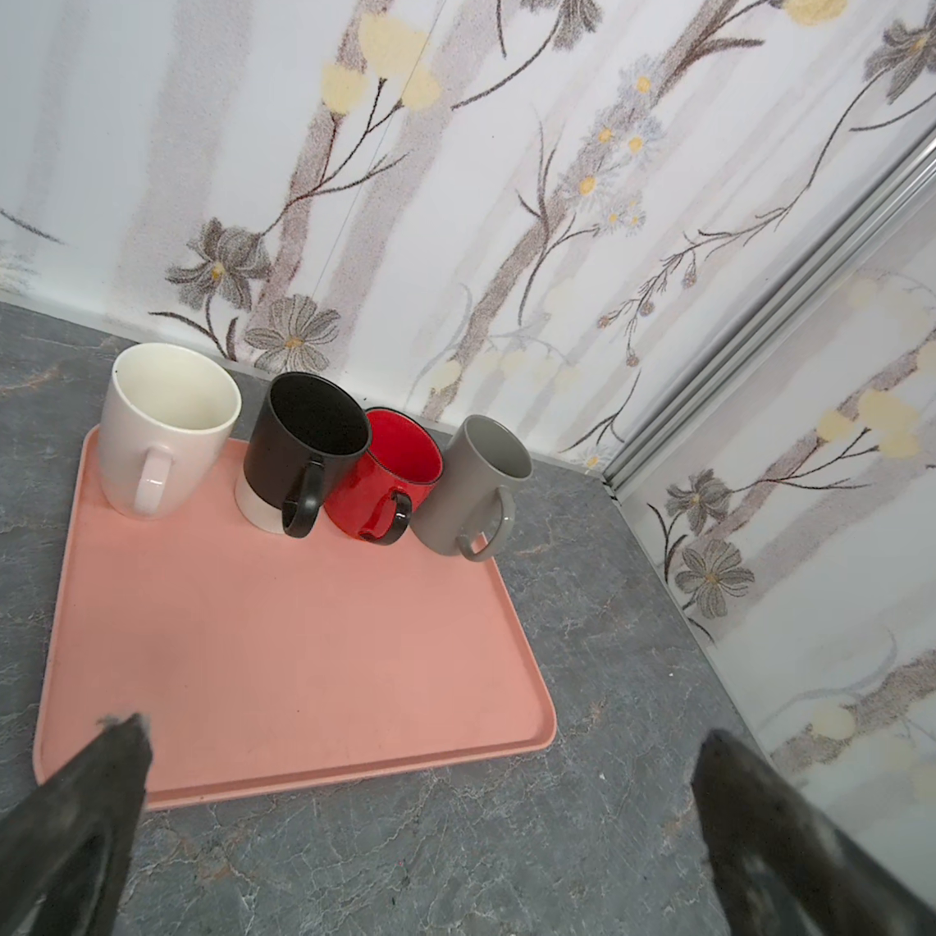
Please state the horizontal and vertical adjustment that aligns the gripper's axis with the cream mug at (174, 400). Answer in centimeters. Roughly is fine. left 17 centimeters, down 7 centimeters
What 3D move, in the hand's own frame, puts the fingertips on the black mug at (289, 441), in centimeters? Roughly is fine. left 9 centimeters, down 9 centimeters, forward 29 centimeters
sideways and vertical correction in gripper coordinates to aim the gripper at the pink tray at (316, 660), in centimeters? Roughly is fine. left 7 centimeters, down 23 centimeters
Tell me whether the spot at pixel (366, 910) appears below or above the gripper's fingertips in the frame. below
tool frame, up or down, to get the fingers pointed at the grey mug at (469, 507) down
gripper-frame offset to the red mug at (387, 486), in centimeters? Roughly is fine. left 2 centimeters, down 15 centimeters, forward 33 centimeters
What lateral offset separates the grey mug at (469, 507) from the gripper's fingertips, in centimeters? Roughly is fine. right 5 centimeters
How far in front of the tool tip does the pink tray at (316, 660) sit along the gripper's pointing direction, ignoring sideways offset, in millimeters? 229 millimeters
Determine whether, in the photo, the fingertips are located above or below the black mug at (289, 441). below
